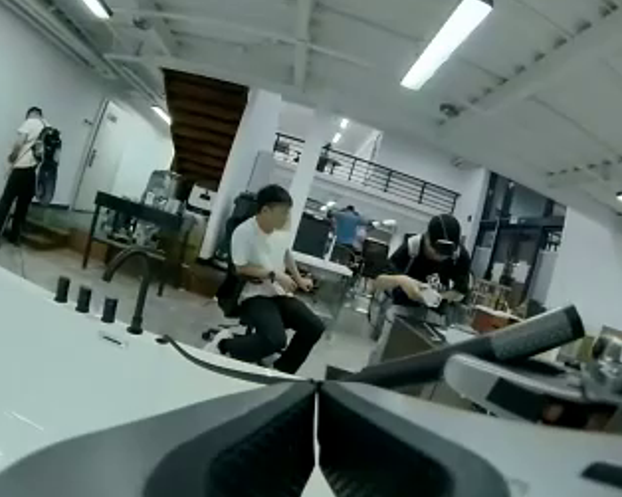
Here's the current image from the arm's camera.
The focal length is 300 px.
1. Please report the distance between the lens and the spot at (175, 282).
~3.44 meters
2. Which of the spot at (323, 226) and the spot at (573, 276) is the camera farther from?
the spot at (573, 276)
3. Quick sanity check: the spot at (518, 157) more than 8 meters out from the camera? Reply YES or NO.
NO
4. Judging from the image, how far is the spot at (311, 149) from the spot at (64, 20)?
~3.70 meters
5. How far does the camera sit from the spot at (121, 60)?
~3.40 meters
